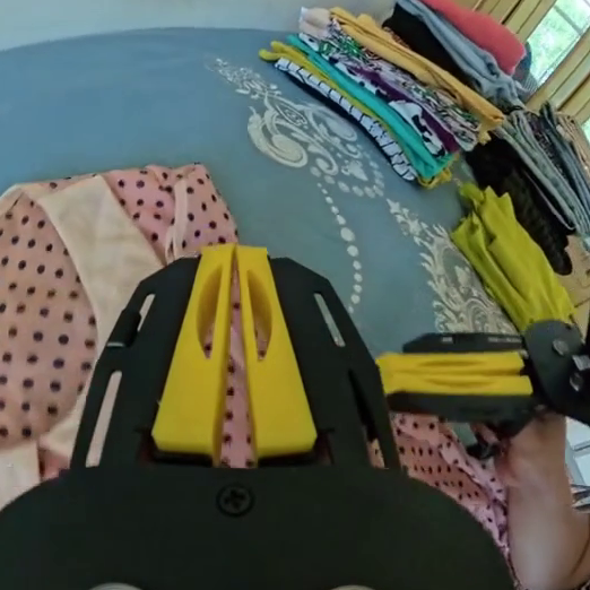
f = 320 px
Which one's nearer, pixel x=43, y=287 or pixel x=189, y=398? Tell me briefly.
Should be pixel x=189, y=398.
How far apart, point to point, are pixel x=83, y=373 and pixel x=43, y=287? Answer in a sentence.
I get 6.4 cm.
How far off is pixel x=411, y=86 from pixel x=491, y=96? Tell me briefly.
roughly 49.0 cm
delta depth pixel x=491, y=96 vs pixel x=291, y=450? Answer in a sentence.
My estimate is 61.5 cm.
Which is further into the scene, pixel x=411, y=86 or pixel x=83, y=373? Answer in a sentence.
Pixel x=411, y=86 is the more distant one.
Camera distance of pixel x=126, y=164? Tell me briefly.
Somewhere near 24.8 cm.
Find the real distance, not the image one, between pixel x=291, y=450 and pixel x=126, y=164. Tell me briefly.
~28.4 cm
